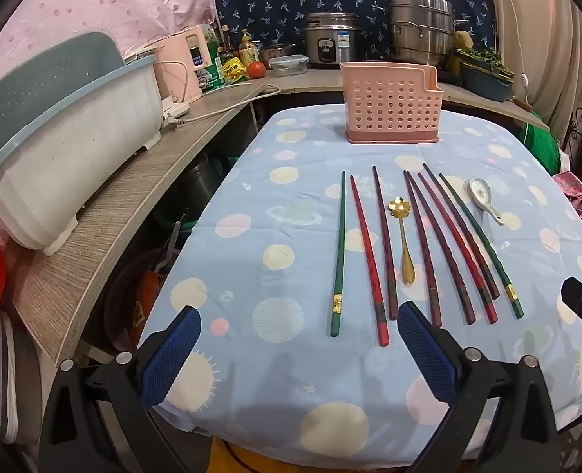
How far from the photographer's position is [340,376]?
168mm

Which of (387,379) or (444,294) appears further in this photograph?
(444,294)

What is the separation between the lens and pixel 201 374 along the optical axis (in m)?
0.181

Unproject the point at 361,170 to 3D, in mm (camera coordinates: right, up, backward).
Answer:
(106, 99, -343)

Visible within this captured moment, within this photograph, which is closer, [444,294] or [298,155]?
[444,294]

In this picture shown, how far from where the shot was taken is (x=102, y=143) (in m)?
0.267

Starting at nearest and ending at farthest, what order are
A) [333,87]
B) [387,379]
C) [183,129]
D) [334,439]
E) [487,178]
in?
[334,439]
[387,379]
[487,178]
[183,129]
[333,87]

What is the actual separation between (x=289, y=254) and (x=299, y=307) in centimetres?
6.4

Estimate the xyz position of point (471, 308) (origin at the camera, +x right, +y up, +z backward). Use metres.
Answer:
(0.170, -0.069, -0.173)

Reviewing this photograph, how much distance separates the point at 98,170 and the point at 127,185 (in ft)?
0.194

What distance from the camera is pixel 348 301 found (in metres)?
0.212

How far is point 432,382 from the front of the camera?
69 millimetres

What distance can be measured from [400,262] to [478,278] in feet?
0.294

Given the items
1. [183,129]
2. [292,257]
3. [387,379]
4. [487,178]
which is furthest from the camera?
[183,129]

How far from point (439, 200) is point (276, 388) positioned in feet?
0.962

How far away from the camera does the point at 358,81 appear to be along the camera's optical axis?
0.322 m

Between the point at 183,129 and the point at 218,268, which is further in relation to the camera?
the point at 183,129

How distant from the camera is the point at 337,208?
29.7 cm

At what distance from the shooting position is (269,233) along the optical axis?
285 millimetres

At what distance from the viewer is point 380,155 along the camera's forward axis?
1.202 ft

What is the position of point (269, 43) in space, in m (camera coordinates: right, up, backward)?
(-0.124, 1.030, -0.981)

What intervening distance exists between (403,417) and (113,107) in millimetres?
525

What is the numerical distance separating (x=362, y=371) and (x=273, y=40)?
1268 mm
